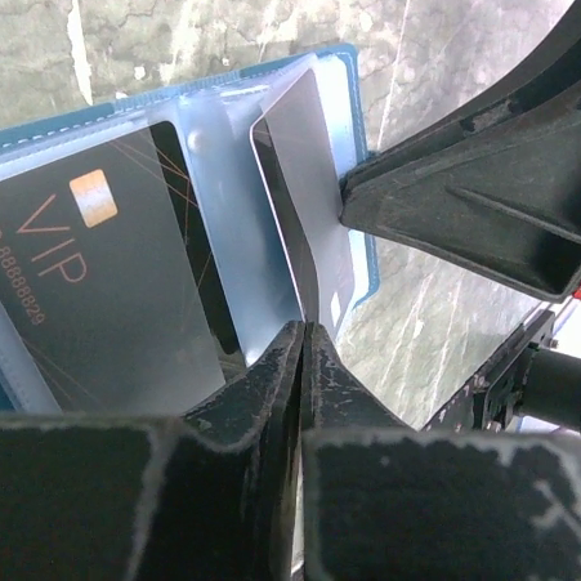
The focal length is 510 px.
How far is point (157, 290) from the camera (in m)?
0.128
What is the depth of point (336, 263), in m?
0.180
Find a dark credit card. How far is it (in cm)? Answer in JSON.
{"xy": [93, 271], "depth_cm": 11.3}
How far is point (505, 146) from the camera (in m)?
0.151
